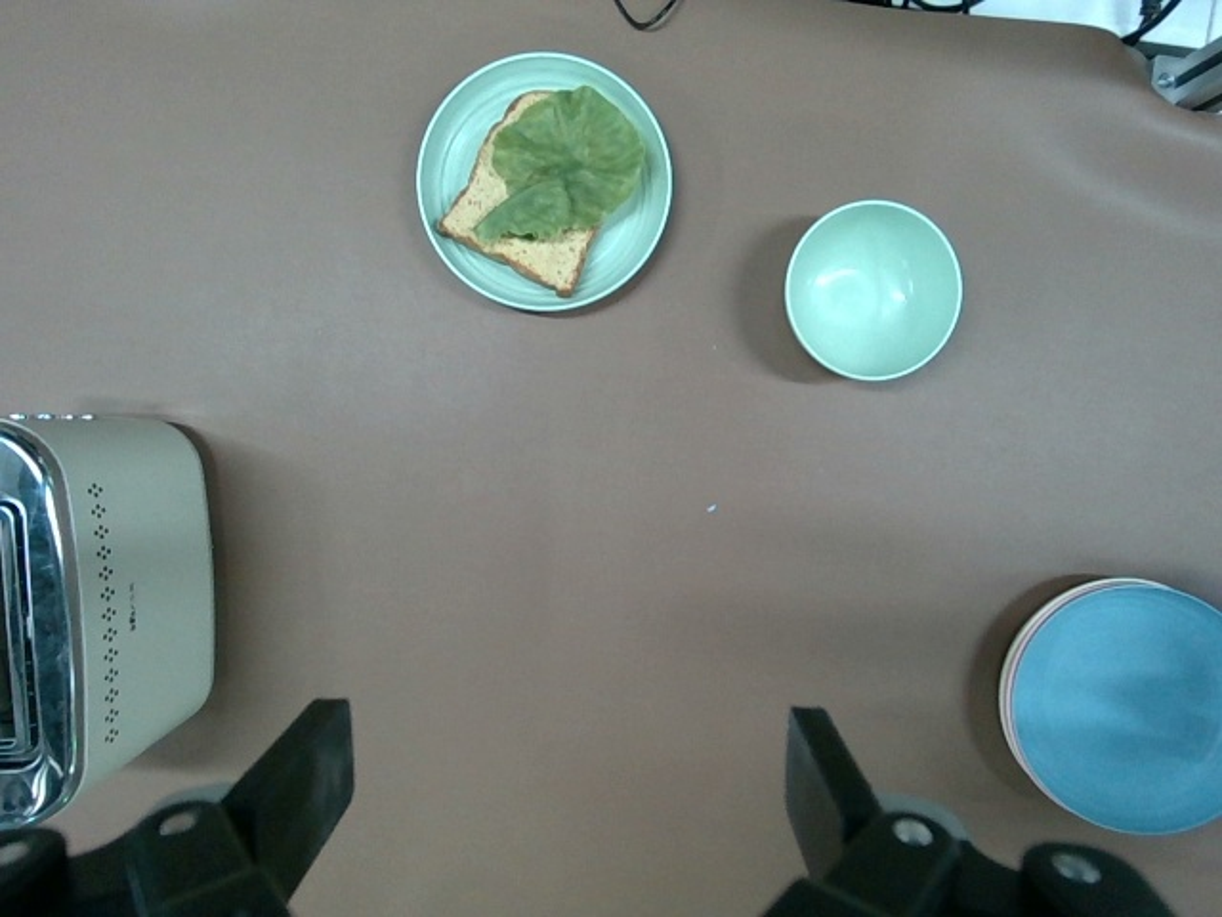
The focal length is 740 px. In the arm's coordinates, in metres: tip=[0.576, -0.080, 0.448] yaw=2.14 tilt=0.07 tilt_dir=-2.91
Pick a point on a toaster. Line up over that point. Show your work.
Toaster: pixel (107, 612)
Where the gripper would land: (593, 531)
Gap right in the image ≈ -0.309 m
Gap up in the image ≈ -0.032 m
Image right, in the arm's axes = (cos(yaw), sin(yaw)) = (cos(2.14), sin(2.14)) = (-0.539, 0.842)
Image up, in the arm's axes = (-sin(yaw), cos(yaw)) = (-0.842, -0.539)
Move = gap right · image right + gap up · image up = -0.309 · (-0.539, 0.842) + (-0.032) · (-0.842, -0.539) = (0.193, -0.243) m
Goal = tip + move = (0.576, -0.080) + (0.193, -0.243) = (0.769, -0.323) m
Length of the move = √(0.193² + (-0.243)²) = 0.310 m
Already lined up (within 0.02 m)? 0.310 ≥ 0.02, so no
